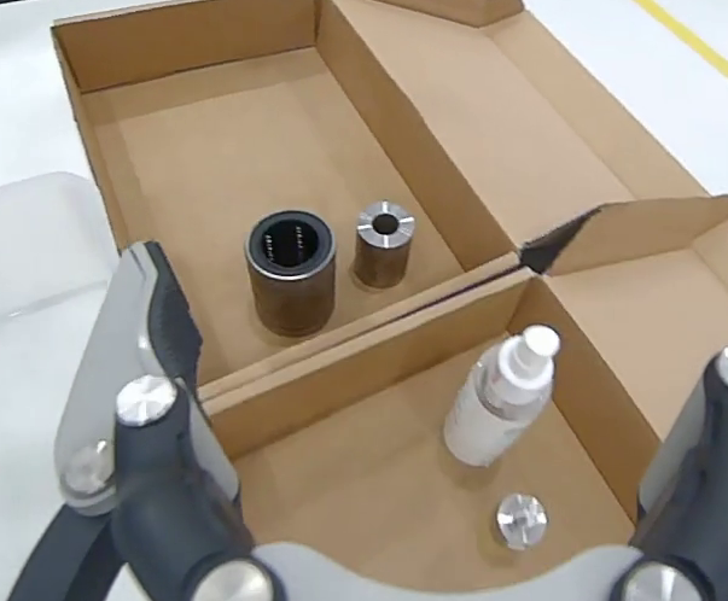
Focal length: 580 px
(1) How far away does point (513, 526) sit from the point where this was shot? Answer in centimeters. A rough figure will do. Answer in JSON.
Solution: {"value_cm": 30}
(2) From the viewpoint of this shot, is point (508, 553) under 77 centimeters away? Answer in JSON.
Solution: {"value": true}
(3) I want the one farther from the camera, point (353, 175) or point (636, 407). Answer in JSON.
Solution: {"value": "point (353, 175)"}
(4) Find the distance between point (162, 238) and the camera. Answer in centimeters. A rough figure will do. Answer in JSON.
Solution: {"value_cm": 43}
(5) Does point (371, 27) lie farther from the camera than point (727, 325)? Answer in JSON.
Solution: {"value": true}
